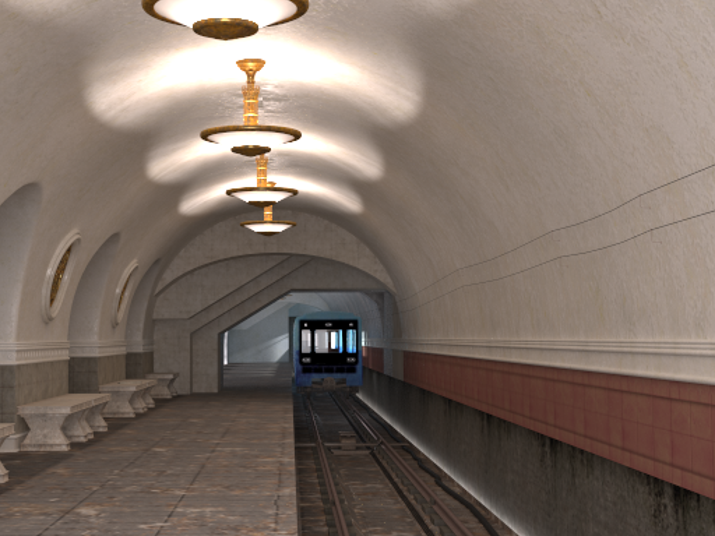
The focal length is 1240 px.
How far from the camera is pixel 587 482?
11.0 meters

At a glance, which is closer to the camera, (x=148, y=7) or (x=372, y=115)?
(x=148, y=7)

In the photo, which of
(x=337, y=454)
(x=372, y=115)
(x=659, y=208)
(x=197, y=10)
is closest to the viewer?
(x=197, y=10)

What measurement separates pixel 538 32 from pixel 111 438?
9314 millimetres

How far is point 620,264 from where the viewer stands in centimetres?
915

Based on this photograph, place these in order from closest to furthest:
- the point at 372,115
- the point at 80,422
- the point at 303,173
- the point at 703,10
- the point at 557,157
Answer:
the point at 703,10 → the point at 557,157 → the point at 372,115 → the point at 80,422 → the point at 303,173

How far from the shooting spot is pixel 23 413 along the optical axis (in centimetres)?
1383

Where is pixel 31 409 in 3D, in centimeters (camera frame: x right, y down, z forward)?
(-368, 160, 1384)

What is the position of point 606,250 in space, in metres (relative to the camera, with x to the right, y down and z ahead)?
(1.88, -0.13, 9.45)

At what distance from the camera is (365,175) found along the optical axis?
59.4 ft

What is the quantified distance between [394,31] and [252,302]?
19212 mm

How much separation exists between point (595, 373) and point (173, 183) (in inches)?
390

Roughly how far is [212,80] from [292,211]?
45.0ft

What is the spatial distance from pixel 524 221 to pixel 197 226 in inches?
554

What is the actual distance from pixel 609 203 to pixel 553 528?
180 inches

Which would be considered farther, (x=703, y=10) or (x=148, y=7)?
(x=148, y=7)

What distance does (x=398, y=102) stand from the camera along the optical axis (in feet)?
41.1

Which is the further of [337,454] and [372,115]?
[337,454]

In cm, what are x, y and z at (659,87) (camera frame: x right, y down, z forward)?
(169, -102, 703)

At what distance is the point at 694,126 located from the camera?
22.5 ft

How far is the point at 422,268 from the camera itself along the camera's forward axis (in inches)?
818

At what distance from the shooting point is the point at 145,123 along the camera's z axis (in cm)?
1386

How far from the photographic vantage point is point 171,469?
38.9ft
